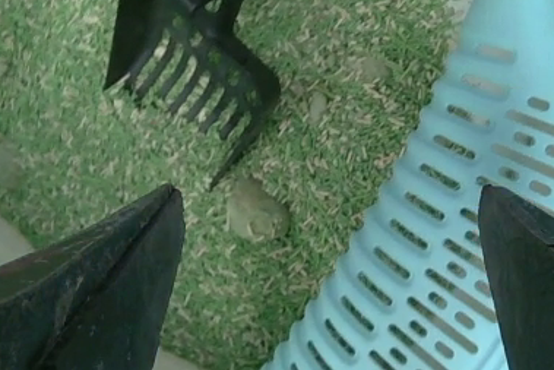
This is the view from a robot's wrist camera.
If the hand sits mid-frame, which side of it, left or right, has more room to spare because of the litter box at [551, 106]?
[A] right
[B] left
[B]
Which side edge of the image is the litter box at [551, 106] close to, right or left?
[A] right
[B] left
[A]
